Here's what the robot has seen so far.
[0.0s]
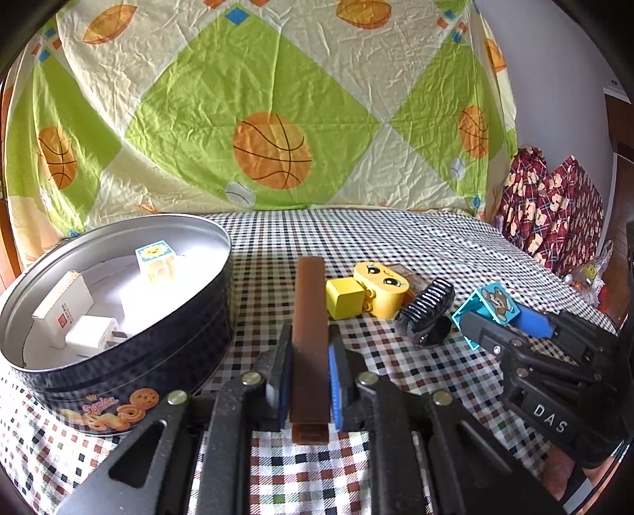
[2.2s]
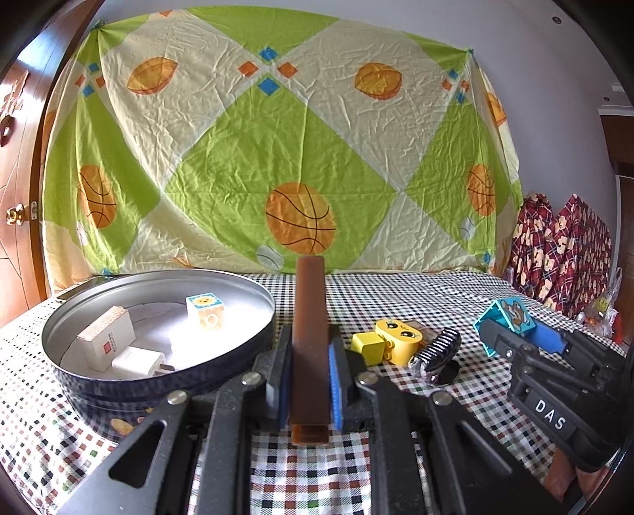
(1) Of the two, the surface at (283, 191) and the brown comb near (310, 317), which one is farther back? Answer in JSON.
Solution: {"estimate": "surface at (283, 191)"}
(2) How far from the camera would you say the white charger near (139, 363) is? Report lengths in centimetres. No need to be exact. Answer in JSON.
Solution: {"estimate_cm": 17}
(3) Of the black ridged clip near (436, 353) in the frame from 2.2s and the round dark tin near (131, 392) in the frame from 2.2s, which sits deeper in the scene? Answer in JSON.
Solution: {"estimate": "black ridged clip"}
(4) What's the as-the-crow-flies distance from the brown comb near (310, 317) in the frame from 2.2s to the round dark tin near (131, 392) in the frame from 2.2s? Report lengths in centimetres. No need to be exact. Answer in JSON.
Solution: {"estimate_cm": 12}
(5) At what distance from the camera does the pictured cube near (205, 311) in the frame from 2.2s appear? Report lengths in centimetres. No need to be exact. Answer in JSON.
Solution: {"estimate_cm": 22}
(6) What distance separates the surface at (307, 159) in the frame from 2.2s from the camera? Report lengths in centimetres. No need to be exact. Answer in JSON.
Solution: {"estimate_cm": 48}
